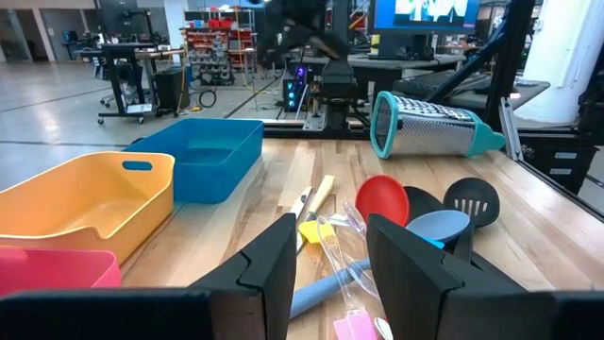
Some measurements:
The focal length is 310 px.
What's the z-distance of pixel column 494, row 189 from the camera? Reply in plain English.
Answer:
Looks like 37.9 cm.
How far does the camera sit from pixel column 53, row 88? Reply in plain English.
Answer:
377.2 cm.
Quick one: pixel column 352, row 249 or pixel column 184, row 227, which is farther out from the camera? Reply in plain English.
Answer:
Pixel column 184, row 227 is more distant.
How far is pixel column 372, row 51 from where the picture was taken? Reply in plain English.
Answer:
It's about 104.6 cm away.
Which one's nearer, pixel column 119, row 84 or pixel column 430, row 305? Reply in plain English.
Answer:
Pixel column 430, row 305 is nearer.
From pixel column 352, row 249, how far is pixel column 184, row 227? Reply in plain English.
Answer:
About 20.3 cm.
Measure how far pixel column 119, row 84 and pixel column 53, row 88 are from each other. Reply in plain English.
Answer:
Best guess: 155.6 cm.
